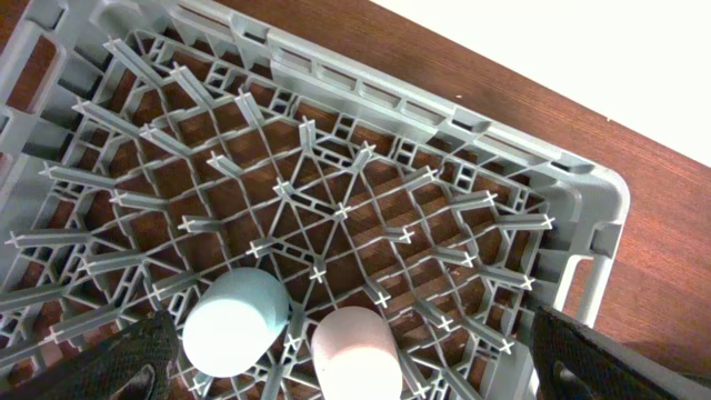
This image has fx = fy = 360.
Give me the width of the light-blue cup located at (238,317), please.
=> About 59 millimeters.
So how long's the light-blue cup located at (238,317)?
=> About 96 millimeters.
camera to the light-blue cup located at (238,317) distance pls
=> About 250 millimeters.
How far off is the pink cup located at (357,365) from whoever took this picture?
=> About 254 millimeters.
